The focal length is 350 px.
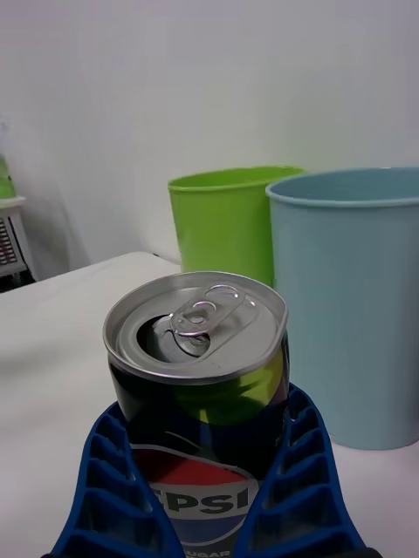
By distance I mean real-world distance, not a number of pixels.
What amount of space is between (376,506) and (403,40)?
0.397m

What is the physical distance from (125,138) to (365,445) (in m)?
0.737

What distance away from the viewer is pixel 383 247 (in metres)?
0.222

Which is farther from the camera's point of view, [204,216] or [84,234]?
[84,234]

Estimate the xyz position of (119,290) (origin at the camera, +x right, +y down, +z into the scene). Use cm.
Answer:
(-17.6, 1.8, 69.7)

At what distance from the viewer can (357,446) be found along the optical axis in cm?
30.1

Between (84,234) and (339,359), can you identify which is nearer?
(339,359)

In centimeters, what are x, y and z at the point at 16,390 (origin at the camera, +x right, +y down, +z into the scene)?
(-24.3, 13.9, 43.6)

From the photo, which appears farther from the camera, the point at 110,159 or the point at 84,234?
the point at 84,234

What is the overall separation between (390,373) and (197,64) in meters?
0.504

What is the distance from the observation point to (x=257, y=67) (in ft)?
1.442

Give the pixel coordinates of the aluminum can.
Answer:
[197,384]

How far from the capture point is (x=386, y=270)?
229 millimetres

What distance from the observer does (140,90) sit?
0.657 m

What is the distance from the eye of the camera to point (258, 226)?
351mm

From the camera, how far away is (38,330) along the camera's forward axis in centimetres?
58.0

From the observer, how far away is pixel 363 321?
25.0cm
